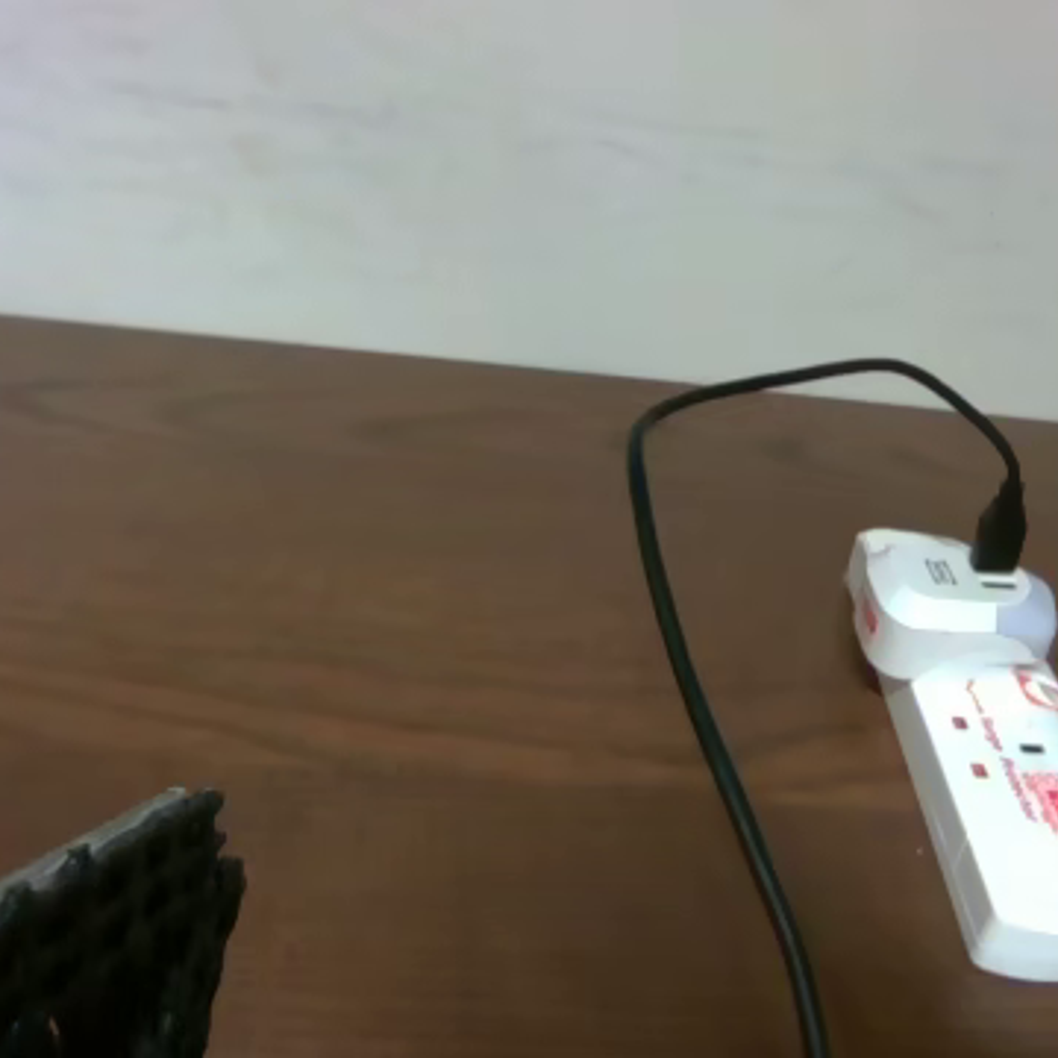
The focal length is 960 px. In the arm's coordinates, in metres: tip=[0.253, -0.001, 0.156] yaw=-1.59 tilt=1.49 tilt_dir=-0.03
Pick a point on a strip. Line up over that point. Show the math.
Strip: pixel (1021, 794)
Going straight down, the gripper lands: below the picture
Offset right in the picture ≈ 0.128 m
Offset up in the picture ≈ 0.161 m
Picture right, in the arm's axes = (cos(yaw), sin(yaw)) = (cos(-1.59), sin(-1.59)) = (-0.019, -1.000)
Picture up, in the arm's axes = (-sin(yaw), cos(yaw)) = (1.000, -0.019)
Move = offset right × picture right + offset up × picture up = 0.128 × (-0.019, -1.000) + 0.161 × (1.000, -0.019) = (0.159, -0.131) m
Target = tip + move = (0.253, -0.001) + (0.159, -0.131) = (0.412, -0.132) m
Distance to move = √(0.159² + (-0.131)²) = 0.206 m
Lined up before moving (within 0.02 m)? 0.206 ≥ 0.02, so no
